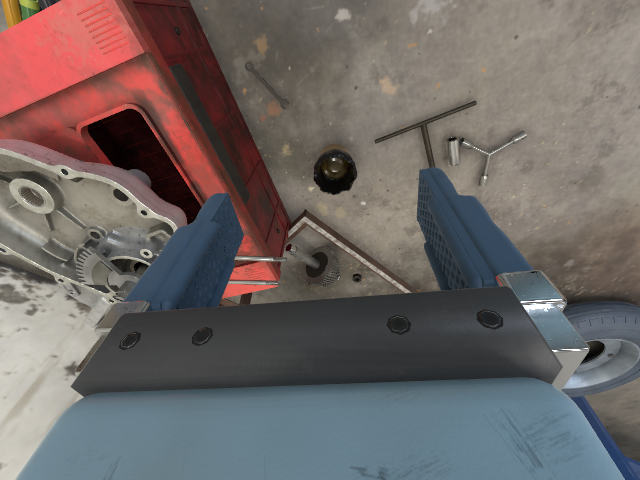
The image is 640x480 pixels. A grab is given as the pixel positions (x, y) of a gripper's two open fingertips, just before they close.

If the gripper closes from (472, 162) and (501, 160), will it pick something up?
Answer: Yes

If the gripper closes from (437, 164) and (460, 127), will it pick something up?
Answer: No

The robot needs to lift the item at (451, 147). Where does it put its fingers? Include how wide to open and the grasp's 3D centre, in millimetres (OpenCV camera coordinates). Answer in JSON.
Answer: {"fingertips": [[452, 169], [475, 133]], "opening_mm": 74, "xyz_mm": [274, -168, 556]}

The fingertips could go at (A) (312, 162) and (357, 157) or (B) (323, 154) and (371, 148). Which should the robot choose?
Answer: A

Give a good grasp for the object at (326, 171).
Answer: [[311, 161], [357, 159]]

